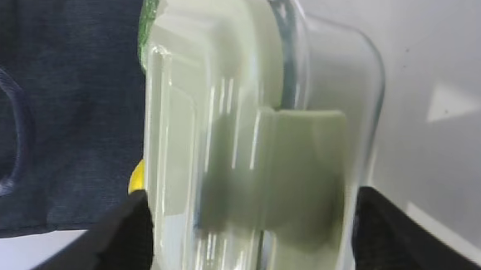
Find the gripper-frame vertical offset from the pointing axis to the lunch box @ (236,179). In inches, please.
Up by 0.6 inches
